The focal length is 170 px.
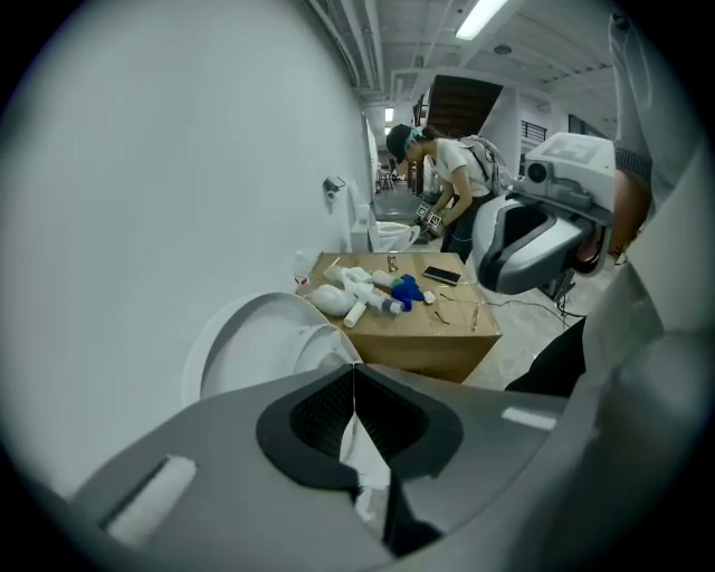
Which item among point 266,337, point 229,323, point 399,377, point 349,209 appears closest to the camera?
point 399,377

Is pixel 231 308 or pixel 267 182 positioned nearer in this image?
pixel 231 308

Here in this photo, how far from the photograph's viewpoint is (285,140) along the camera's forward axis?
59.4 cm

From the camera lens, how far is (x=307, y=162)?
0.814 meters

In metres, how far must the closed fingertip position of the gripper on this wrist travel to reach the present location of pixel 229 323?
0.184

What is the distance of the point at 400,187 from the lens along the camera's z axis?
4.975 m

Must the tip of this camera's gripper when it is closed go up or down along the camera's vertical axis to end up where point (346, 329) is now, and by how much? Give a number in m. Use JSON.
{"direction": "down", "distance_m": 0.101}

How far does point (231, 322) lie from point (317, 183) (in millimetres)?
1033

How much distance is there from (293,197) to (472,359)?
1.013 meters

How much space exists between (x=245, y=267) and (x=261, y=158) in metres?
0.407

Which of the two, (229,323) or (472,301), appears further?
(472,301)

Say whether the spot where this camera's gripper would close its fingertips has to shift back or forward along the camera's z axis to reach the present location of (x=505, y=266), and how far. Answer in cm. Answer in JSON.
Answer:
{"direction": "back", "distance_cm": 3.7}

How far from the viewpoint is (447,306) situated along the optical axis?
570 millimetres

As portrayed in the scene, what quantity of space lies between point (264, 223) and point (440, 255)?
0.874 m

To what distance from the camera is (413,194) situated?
424.5 cm

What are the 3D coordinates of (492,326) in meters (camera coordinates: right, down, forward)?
(0.463, 0.147, 0.454)

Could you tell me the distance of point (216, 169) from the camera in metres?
0.323

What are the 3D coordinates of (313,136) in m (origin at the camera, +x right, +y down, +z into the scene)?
(-0.248, -0.926, 0.849)

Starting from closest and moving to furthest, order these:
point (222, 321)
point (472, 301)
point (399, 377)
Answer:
1. point (399, 377)
2. point (222, 321)
3. point (472, 301)

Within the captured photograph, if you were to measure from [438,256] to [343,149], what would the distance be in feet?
5.169

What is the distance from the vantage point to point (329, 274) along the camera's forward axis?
80.3cm

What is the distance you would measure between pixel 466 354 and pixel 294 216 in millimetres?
910

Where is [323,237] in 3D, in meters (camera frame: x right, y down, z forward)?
(-0.190, -0.296, 1.064)

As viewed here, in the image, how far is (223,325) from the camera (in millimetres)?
175

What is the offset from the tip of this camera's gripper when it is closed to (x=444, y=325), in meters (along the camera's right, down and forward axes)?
(0.292, 0.088, 0.392)

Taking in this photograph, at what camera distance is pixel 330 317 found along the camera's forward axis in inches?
23.07
